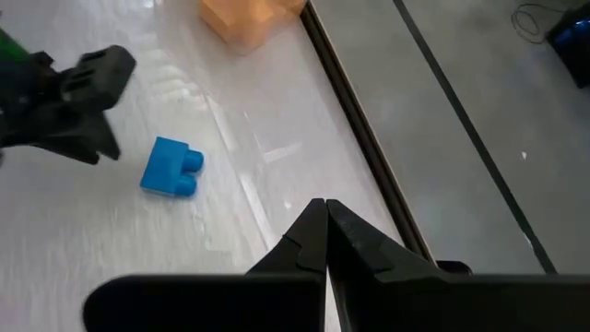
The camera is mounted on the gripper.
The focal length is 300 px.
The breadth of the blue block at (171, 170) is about 0.062 metres.
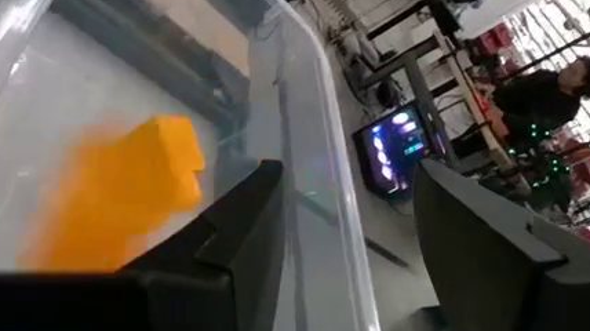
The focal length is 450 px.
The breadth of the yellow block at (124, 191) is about 0.077 metres.
